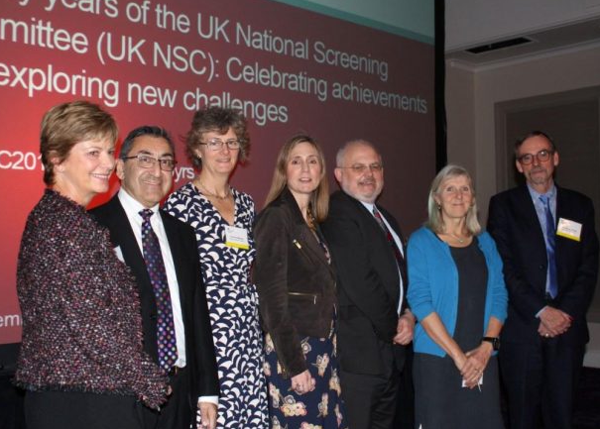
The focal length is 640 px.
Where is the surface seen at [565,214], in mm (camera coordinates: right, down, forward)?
(1488, 0, 3570)

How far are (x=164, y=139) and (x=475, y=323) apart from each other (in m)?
1.76

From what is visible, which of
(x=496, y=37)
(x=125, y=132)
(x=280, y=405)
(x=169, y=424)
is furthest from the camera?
(x=496, y=37)

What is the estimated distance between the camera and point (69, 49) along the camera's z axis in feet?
10.5

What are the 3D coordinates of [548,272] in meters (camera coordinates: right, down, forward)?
(1.37, 0.32, 3.52)

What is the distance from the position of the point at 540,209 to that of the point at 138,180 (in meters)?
2.37

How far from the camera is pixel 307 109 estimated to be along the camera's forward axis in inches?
172

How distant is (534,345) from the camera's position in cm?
346

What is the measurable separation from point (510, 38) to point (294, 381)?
5.15 meters

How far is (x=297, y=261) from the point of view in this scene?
9.07 ft

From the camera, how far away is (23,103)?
3044 millimetres

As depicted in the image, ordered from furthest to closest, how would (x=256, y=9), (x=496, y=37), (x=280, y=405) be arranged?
(x=496, y=37)
(x=256, y=9)
(x=280, y=405)

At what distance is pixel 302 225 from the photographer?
2.84 meters

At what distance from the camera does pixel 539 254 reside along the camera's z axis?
3.50 m

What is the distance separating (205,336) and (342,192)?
122 centimetres

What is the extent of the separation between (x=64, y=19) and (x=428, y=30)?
3.26 metres

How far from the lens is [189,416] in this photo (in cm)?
223

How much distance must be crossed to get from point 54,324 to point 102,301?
132 millimetres

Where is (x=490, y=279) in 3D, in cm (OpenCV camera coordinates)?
(96, 33, 321)

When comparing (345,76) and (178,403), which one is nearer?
(178,403)

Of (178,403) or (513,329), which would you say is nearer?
(178,403)

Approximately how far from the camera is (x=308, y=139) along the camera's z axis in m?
2.98

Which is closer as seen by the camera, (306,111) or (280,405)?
(280,405)
